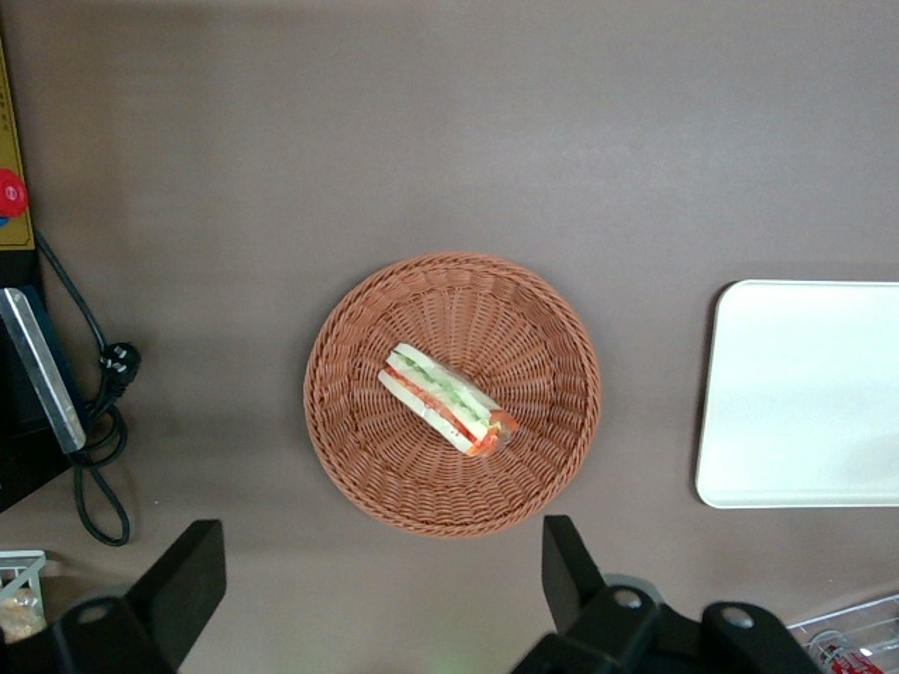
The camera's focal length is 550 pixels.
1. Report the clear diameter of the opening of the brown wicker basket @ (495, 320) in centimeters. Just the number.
27.5
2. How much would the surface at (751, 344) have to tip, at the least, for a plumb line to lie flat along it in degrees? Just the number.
89
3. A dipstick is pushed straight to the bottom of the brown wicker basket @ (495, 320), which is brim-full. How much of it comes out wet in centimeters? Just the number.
4.5
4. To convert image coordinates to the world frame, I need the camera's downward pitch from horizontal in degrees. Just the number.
79
